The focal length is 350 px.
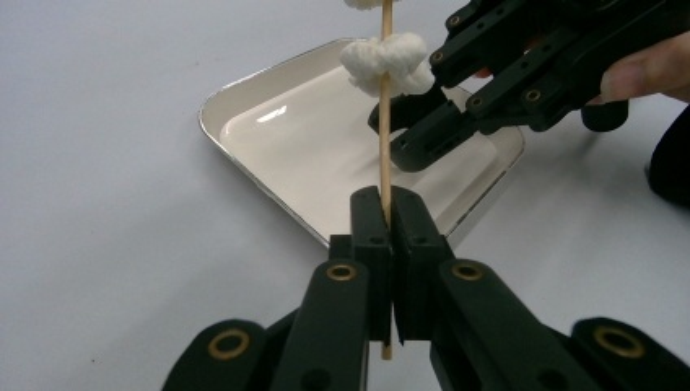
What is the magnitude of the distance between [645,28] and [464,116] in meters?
0.069

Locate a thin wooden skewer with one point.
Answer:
(386, 123)

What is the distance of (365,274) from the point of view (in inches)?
2.77

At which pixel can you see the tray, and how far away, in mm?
[244,129], 209 mm

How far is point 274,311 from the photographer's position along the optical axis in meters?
0.146

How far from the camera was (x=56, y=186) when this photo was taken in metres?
0.171

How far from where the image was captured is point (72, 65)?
0.230m

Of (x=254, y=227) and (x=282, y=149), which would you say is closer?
(x=254, y=227)

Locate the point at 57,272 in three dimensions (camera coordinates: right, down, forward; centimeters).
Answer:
(-11.9, 3.2, 14.5)

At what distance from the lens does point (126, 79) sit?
228 mm

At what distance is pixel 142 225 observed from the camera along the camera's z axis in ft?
0.537

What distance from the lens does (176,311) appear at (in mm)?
141

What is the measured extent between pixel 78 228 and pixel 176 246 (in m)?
0.045

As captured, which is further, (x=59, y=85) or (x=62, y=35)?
(x=62, y=35)

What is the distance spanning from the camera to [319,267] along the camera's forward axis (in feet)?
0.240

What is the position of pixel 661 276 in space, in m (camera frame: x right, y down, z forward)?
(0.164, 0.042, 0.180)

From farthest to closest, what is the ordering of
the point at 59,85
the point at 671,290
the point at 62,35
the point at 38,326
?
1. the point at 62,35
2. the point at 59,85
3. the point at 671,290
4. the point at 38,326

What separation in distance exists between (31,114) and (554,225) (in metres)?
0.300

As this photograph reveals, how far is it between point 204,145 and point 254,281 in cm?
9.0
